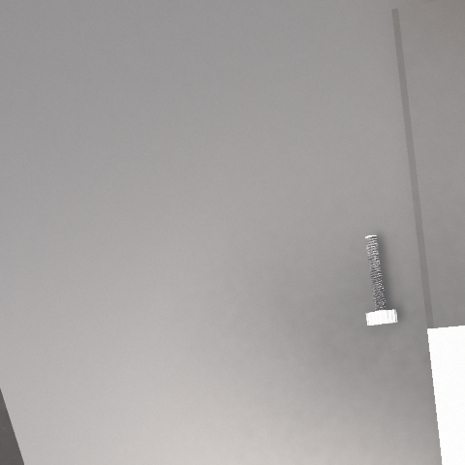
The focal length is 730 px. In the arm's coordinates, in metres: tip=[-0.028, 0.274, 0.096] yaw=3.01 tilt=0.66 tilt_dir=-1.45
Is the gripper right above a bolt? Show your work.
Bolt: at (377, 287)
Where the gripper would land if lowered vertically: (359, 377)
Error right in the picture ≈ 0.006 m
Error up in the picture ≈ 0.021 m
Picture right, in the arm's axes = (cos(yaw), sin(yaw)) = (cos(3.01), sin(3.01)) = (-0.991, 0.131)
Picture up, in the arm's axes = (-sin(yaw), cos(yaw)) = (-0.131, -0.991)
Move = error right × picture right + error up × picture up = 0.006 × (-0.991, 0.131) + 0.021 × (-0.131, -0.991) = (-0.009, -0.020) m
New position = tip + move = (-0.028, 0.274) + (-0.009, -0.020) = (-0.037, 0.254) m
Length of the move = √((-0.009)² + (-0.020)²) = 0.022 m
Lined up (within 0.02 m)? 0.022 ≥ 0.02, so no
